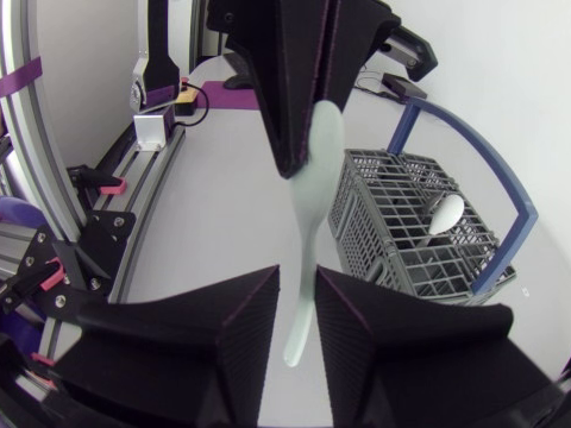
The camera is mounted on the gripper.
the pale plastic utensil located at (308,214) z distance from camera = 83 mm.
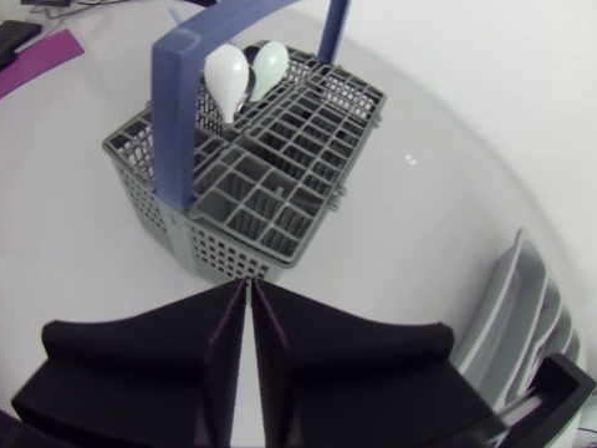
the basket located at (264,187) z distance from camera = 159 mm.
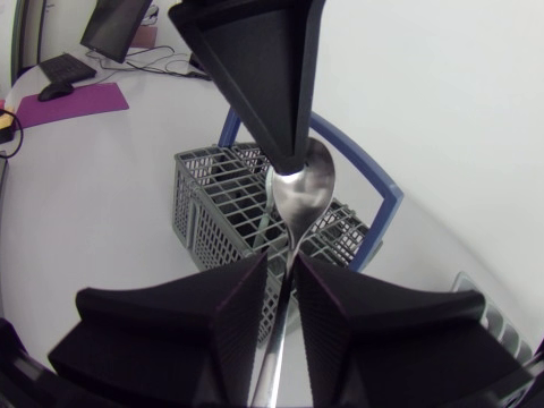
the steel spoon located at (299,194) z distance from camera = 109 mm.
